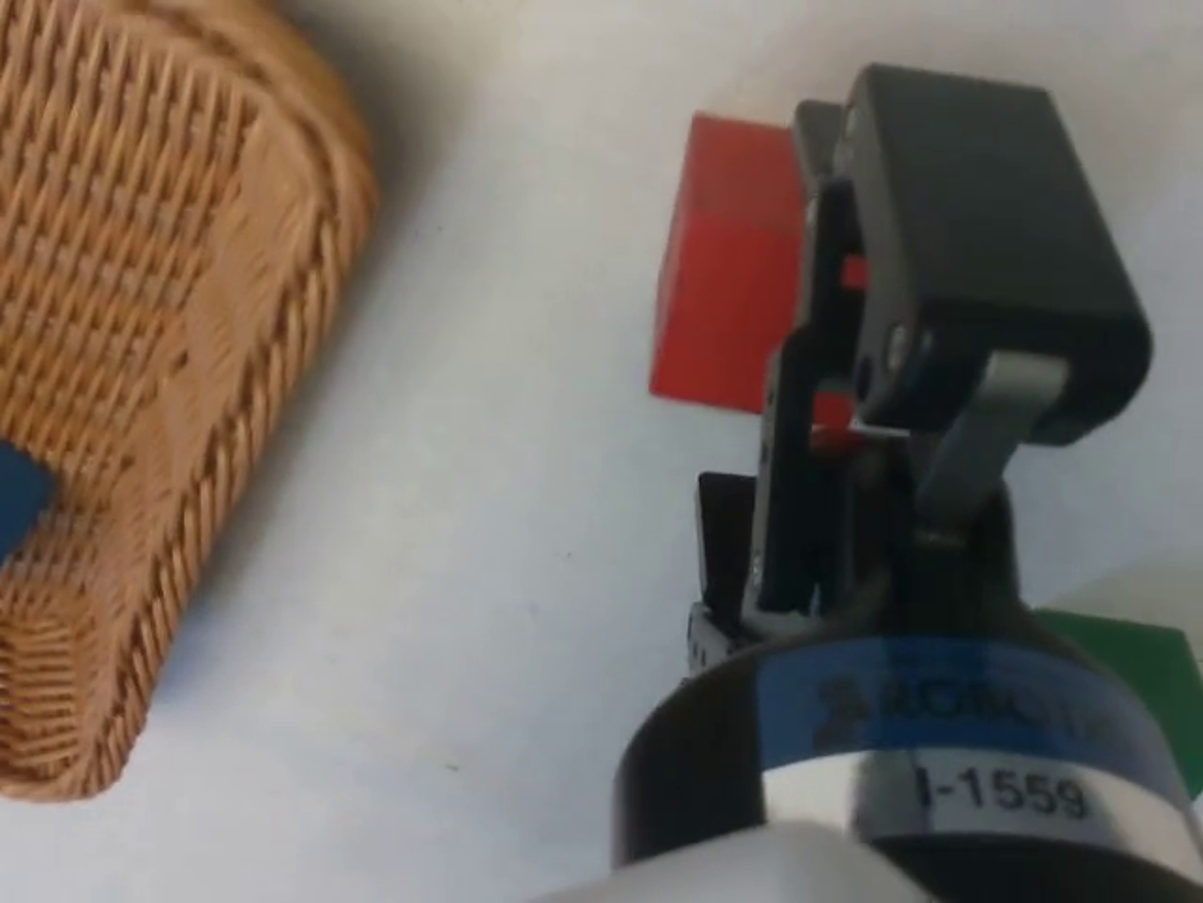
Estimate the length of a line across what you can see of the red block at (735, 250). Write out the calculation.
True size ≈ 6.6 cm
Opposite edges: (709, 402), (758, 124)
Apparent size = √((758 - 709)² + (402 - 124)²) = 282 px
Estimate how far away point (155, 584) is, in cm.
30.4
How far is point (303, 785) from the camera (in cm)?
46.7
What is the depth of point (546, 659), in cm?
40.5
